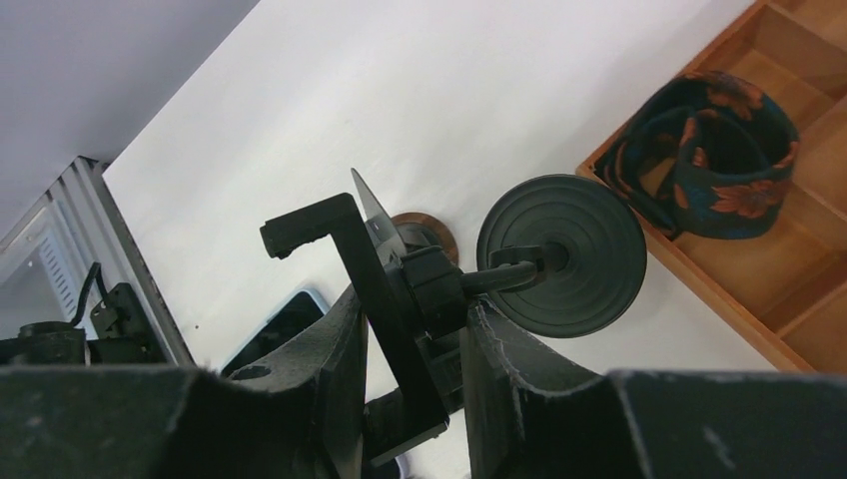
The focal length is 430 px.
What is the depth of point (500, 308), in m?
0.30
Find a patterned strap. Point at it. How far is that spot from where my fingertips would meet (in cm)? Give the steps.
Where the fingertips would meet: at (416, 289), depth ≈ 15.0 cm
Patterned strap: at (734, 155), depth ≈ 25.9 cm
Ahead = object depth - fingertip depth = 25.9 - 15.0 = 10.9 cm
Right of the fingertips ≈ 19.1 cm
Down from the fingertips ≈ -6.9 cm
Total distance = √(ahead² + right² + down²) = √(10.9² + 19.1² + (-6.9)²) = 23.0 cm
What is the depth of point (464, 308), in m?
0.13
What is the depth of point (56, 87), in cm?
52.5
